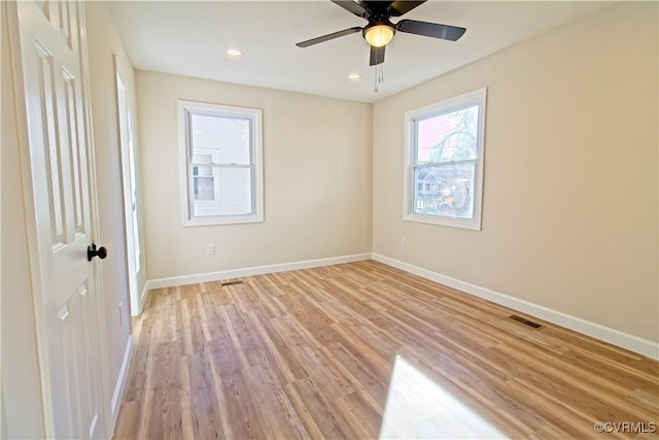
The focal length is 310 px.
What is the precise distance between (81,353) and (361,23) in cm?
279

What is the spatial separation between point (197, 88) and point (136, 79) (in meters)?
0.62

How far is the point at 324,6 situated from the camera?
2.29 metres

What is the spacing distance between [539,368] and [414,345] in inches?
32.0

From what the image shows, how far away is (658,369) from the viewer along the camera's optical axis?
6.77ft

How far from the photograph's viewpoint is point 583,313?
2588 millimetres

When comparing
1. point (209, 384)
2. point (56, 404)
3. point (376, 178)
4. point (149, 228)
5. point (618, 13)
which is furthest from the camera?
point (376, 178)

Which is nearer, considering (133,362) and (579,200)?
(133,362)

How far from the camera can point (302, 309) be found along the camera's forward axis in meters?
3.09

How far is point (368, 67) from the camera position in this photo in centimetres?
343

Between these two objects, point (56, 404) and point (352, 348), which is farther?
point (352, 348)

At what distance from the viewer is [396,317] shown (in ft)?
9.50

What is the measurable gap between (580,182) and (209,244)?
3.91 meters

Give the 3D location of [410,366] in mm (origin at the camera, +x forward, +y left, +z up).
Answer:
(2119, -553, -1000)

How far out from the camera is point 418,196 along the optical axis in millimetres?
4242

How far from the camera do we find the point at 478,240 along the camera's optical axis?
134 inches

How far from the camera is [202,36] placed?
8.87 feet

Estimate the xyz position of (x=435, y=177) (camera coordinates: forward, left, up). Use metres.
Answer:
(3.97, -1.35, 0.54)

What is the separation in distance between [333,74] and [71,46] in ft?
9.28

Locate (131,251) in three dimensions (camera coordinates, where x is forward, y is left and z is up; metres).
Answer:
(2.85, 1.82, -0.29)

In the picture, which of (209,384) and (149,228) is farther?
(149,228)

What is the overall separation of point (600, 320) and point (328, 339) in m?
2.18

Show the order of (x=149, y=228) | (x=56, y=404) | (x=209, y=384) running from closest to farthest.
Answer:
(x=56, y=404) < (x=209, y=384) < (x=149, y=228)
